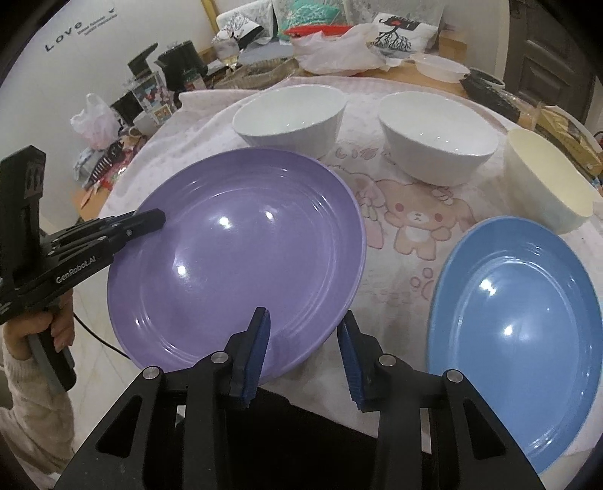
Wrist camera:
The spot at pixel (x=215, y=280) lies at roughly 17.3 cm from the camera.
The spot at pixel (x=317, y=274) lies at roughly 15.2 cm from the camera.
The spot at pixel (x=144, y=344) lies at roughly 13.5 cm from the camera.
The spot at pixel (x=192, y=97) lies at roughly 33.8 cm from the camera.
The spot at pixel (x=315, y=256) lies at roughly 15.8 cm from the camera.
